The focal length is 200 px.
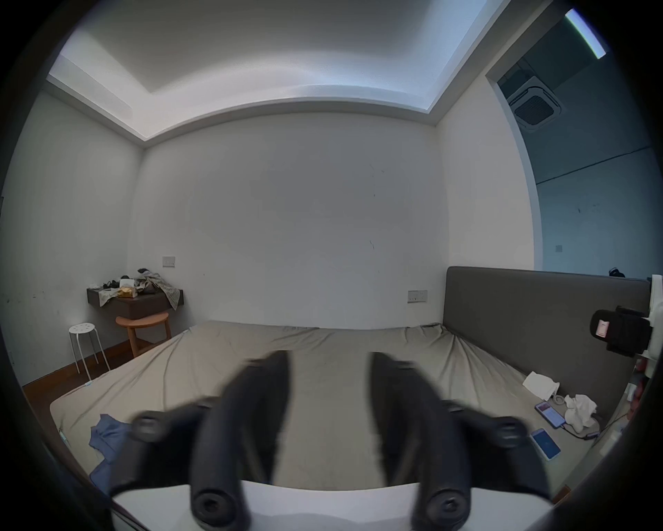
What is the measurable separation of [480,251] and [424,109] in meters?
1.363

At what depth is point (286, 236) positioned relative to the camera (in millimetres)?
1443

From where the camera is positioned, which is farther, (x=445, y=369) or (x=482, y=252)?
(x=482, y=252)

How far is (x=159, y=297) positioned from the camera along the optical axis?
1.126 meters

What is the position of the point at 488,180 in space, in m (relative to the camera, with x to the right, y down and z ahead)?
(1.014, -0.558, 0.923)

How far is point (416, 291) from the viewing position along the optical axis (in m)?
1.467

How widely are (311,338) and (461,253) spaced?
126.8 cm

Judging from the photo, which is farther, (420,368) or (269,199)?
(269,199)

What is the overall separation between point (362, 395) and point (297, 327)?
0.880 metres

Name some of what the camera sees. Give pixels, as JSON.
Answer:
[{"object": "white packet", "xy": [540, 385]}, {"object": "white stool", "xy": [84, 329]}, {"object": "crumpled blue garment", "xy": [107, 440]}, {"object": "cluttered shelf", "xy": [137, 293]}, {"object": "wooden chair", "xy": [143, 323]}]

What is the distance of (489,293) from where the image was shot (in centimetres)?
91.4

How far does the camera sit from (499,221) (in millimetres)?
884

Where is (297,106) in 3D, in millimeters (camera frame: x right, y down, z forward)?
(-301, -1411, 1348)

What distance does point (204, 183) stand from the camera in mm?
1418

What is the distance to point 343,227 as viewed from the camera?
1448 mm

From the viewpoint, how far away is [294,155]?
1.429 meters

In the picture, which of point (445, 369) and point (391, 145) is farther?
point (391, 145)

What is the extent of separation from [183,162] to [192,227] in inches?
28.89
